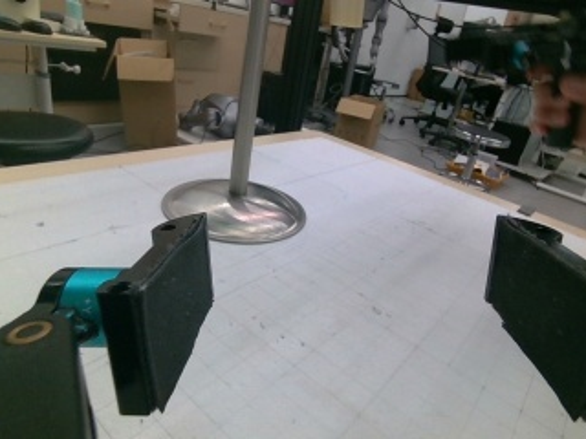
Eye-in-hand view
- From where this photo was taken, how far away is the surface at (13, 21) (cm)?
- roughly 137.4cm
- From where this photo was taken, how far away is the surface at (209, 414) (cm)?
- roughly 20.8cm
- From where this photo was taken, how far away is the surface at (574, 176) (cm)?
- roughly 341.5cm
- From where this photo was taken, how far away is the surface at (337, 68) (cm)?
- roughly 371.1cm
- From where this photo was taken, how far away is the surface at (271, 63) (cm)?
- roughly 332.6cm
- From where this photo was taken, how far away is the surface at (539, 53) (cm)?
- roughly 29.3cm
